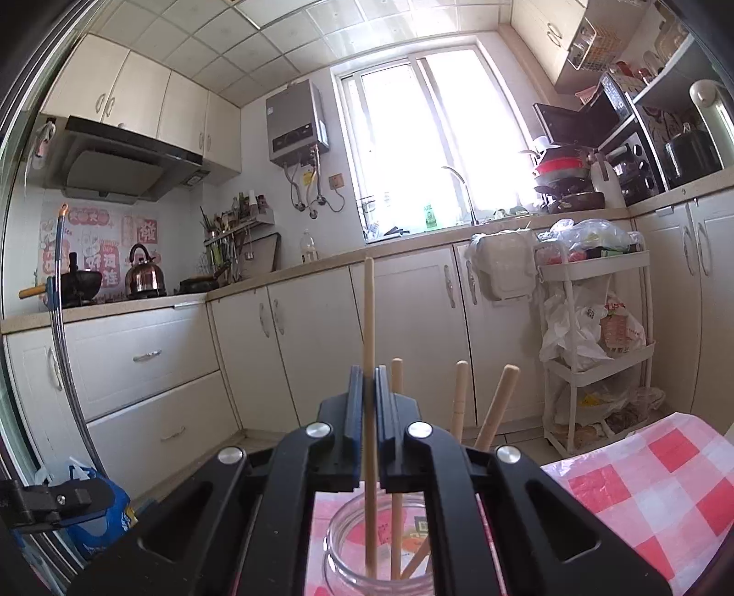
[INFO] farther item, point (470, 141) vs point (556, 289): point (470, 141)
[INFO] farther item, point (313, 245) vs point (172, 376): point (313, 245)
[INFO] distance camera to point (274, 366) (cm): 115
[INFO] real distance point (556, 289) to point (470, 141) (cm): 117
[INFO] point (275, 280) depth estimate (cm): 110
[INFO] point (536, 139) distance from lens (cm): 107
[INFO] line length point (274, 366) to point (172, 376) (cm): 47
